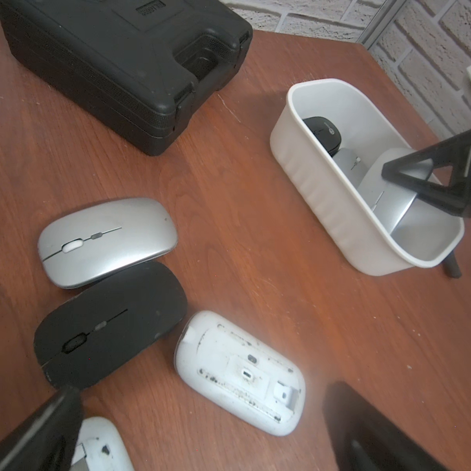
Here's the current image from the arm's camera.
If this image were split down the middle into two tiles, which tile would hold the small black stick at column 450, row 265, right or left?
right
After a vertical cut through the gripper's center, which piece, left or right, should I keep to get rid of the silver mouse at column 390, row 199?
left
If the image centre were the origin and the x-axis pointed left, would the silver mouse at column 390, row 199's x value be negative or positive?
negative
